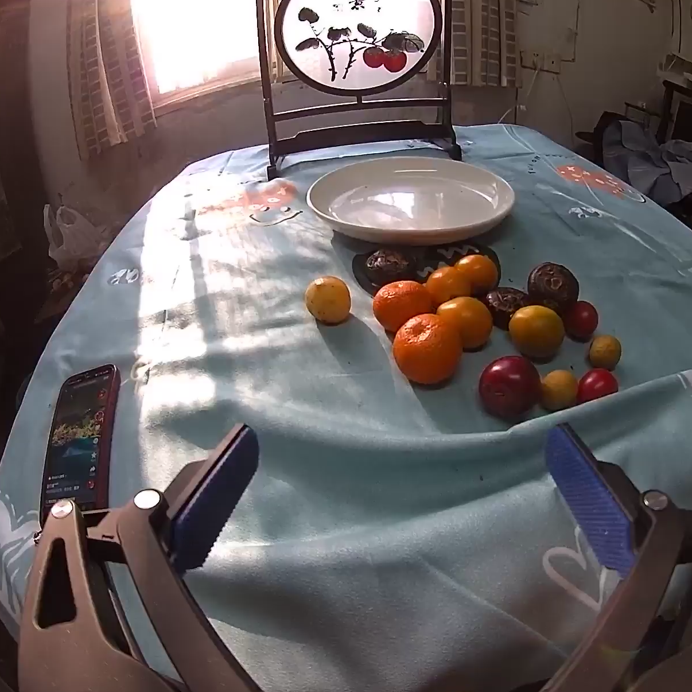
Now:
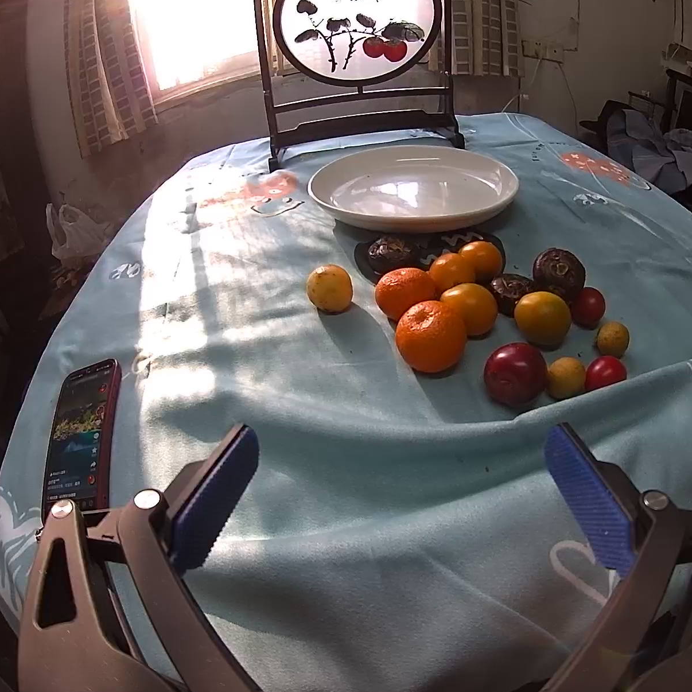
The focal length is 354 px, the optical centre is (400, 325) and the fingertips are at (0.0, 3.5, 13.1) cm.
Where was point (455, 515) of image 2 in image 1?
[451, 522]
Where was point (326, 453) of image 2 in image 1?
[325, 461]
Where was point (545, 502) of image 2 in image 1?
[537, 510]
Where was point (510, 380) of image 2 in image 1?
[504, 392]
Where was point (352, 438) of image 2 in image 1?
[350, 447]
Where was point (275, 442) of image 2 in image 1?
[274, 450]
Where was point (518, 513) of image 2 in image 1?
[511, 520]
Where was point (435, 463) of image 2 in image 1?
[431, 472]
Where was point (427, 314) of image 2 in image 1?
[424, 327]
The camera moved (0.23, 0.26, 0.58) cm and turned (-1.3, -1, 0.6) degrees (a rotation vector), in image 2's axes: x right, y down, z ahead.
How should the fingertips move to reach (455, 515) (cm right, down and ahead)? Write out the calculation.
Match in image 1: (451, 522)
Lens distortion: too large to triangulate
Estimated depth ≈ 14.5 cm
Right of the camera ≈ 2.6 cm
Down from the camera ≈ 8.8 cm
Offset = (right, down, depth) − fingertips = (2.6, 8.8, 14.5) − (0.0, 3.5, 13.1) = (2.6, 5.3, 1.4) cm
Between the fingers? no
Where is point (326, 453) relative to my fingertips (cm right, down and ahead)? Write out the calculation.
Match in image 1: (325, 461)
Lens distortion: small
Without the rotation = (325, 461) rotated by (1.3, 1, -0.6) degrees = (333, 452)
Parallax in x = 333 − 326 = 7 px, too small to triangulate
Estimated depth ≈ 18.9 cm
Right of the camera ≈ -4.2 cm
Down from the camera ≈ 7.3 cm
Offset = (right, down, depth) − fingertips = (-4.2, 7.3, 18.9) − (0.0, 3.5, 13.1) = (-4.2, 3.8, 5.8) cm
Between the fingers? no
